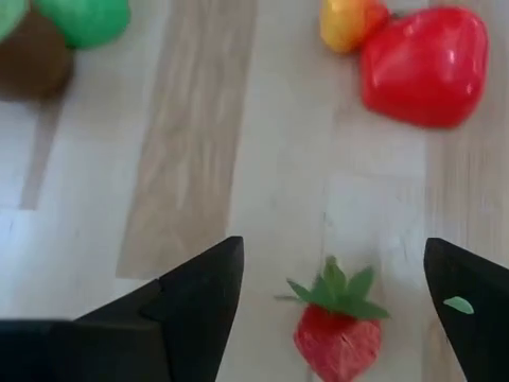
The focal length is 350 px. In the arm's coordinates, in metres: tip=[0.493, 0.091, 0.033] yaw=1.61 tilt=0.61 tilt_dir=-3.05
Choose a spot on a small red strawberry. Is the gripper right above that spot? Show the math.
Small red strawberry: pixel (334, 329)
Where the gripper would land: (331, 259)
Offset right in the image ≈ 0.000 m
Offset up in the image ≈ -0.025 m
Image right, in the arm's axes = (cos(yaw), sin(yaw)) = (cos(1.61), sin(1.61)) = (-0.039, 0.999)
Image up, in the arm's axes = (-sin(yaw), cos(yaw)) = (-0.999, -0.039)
Move = offset right × image right + offset up × image up = 0.000 × (-0.039, 0.999) + (-0.025) × (-0.999, -0.039) = (0.025, 0.001) m
Target = tip + move = (0.493, 0.091) + (0.025, 0.001) = (0.518, 0.092) m
Distance to move = √(0.025² + 0.001²) = 0.025 m
Lined up (within 0.02 m)? 0.025 ≥ 0.02, so no
